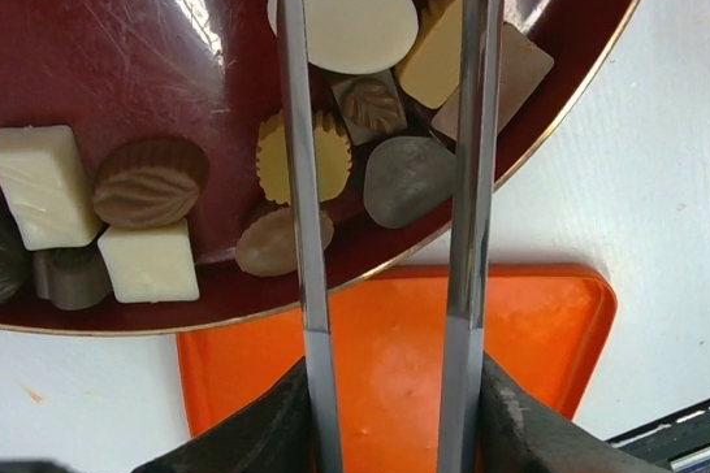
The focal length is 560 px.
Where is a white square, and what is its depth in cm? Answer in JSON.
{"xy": [148, 255], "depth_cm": 18.1}
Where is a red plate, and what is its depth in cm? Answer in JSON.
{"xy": [121, 53], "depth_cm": 15.7}
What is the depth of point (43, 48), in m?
0.153
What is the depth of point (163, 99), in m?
0.167
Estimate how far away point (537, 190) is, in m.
0.216
